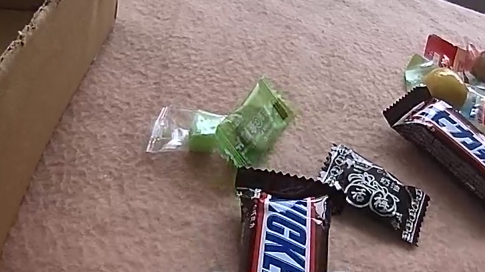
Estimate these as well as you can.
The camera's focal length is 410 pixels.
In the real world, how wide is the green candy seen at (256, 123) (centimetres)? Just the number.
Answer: 2.2
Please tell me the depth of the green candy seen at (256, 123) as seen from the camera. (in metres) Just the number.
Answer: 0.168
